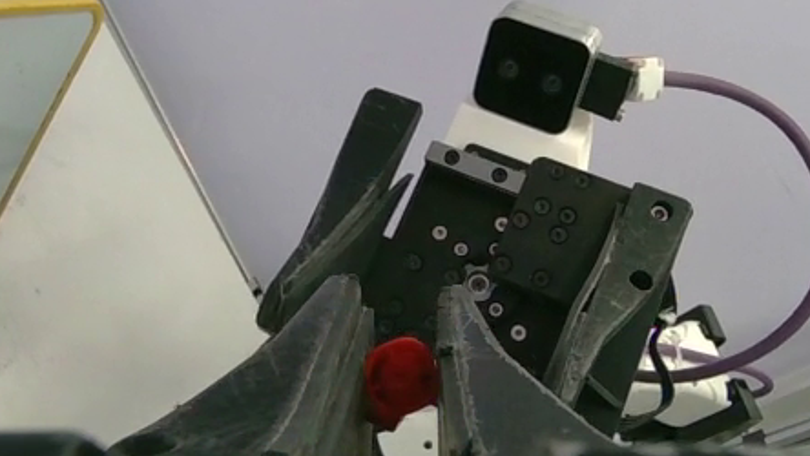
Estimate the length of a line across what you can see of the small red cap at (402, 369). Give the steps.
True span ≈ 1.3 cm
Opposite edges: (402, 338), (402, 418)
Span in the image = 418 - 338 = 80 px
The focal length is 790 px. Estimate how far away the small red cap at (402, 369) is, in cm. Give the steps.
Depth = focal length * true span / span in the image = 790 * 1.3 / 80 = 12.8 cm
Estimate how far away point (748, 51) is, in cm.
79.3
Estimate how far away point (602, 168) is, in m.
0.838
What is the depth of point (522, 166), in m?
0.309
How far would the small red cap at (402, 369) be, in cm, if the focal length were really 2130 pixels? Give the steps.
Depth = focal length * true span / span in the image = 2130 * 1.3 / 80 = 34.6 cm
